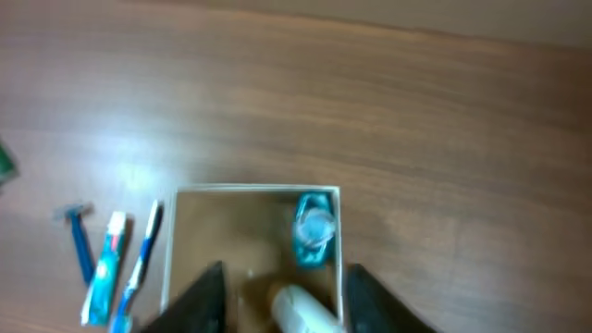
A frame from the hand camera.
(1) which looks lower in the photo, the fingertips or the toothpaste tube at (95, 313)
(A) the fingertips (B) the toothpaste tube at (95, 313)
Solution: (B) the toothpaste tube at (95, 313)
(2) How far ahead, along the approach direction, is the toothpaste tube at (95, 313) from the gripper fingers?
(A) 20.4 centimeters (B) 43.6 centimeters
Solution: (A) 20.4 centimeters
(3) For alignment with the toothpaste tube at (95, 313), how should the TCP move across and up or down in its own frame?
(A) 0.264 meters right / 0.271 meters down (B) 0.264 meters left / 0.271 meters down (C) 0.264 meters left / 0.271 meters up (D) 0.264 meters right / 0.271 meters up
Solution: (B) 0.264 meters left / 0.271 meters down
